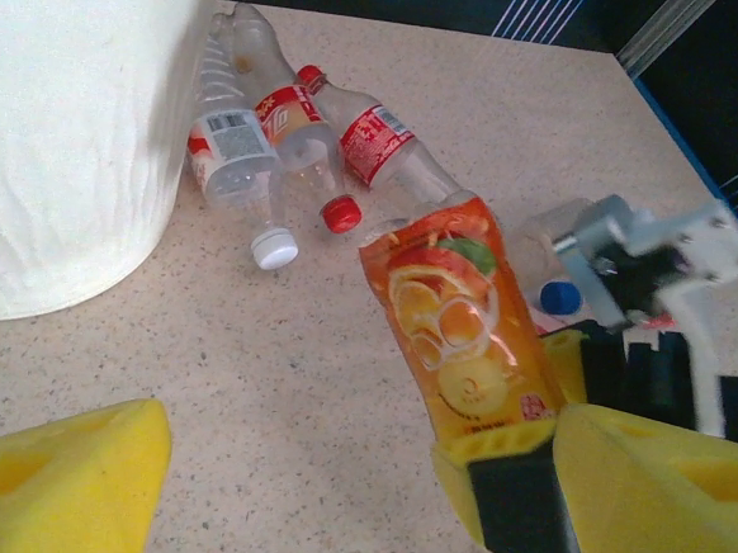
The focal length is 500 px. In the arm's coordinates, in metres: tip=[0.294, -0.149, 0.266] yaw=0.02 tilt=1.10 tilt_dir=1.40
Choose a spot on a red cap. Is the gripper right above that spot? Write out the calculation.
Red cap: at (341, 213)
Where the gripper would land: (209, 528)
Gap right in the picture ≈ 0.060 m
Gap up in the picture ≈ 0.220 m
Picture right, in the arm's axes = (cos(yaw), sin(yaw)) = (cos(0.02), sin(0.02)) = (1.000, 0.020)
Picture up, in the arm's axes = (-sin(yaw), cos(yaw)) = (-0.020, 1.000)
Move = gap right · picture right + gap up · picture up = 0.060 · (1.000, 0.020) + 0.220 · (-0.020, 1.000) = (0.056, 0.221) m
Target = tip + move = (0.294, -0.149) + (0.056, 0.221) = (0.350, 0.072) m
Length of the move = √(0.056² + 0.221²) = 0.228 m
Lined up (within 0.02 m)? 0.228 ≥ 0.02, so no
